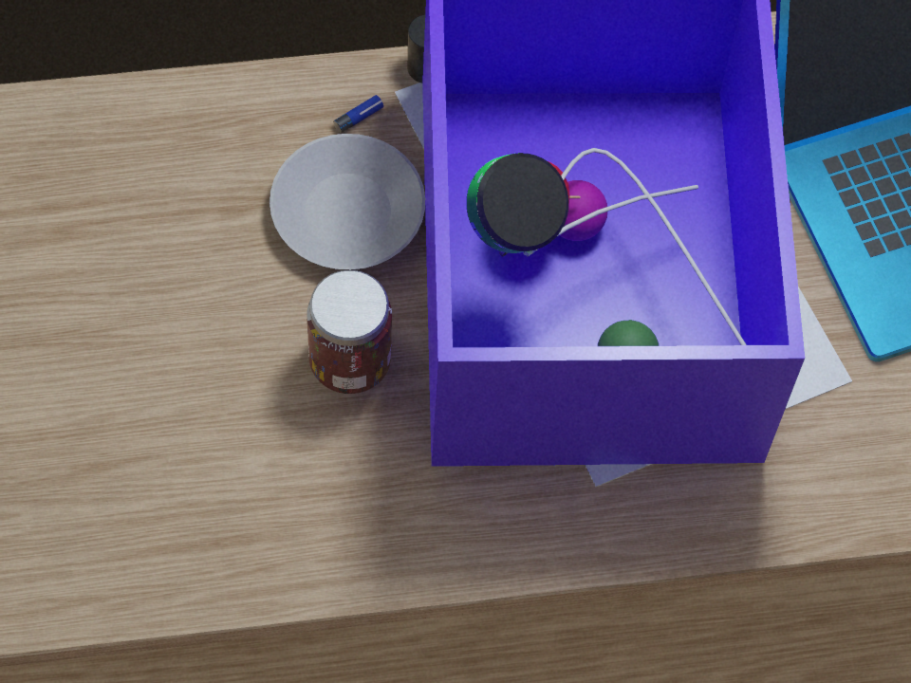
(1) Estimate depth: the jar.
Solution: 206 cm
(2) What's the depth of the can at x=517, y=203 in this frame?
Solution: 204 cm
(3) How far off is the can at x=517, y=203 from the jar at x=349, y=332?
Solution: 18 cm
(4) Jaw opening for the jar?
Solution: 7 cm
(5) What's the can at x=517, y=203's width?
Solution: 9 cm
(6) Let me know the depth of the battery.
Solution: 227 cm
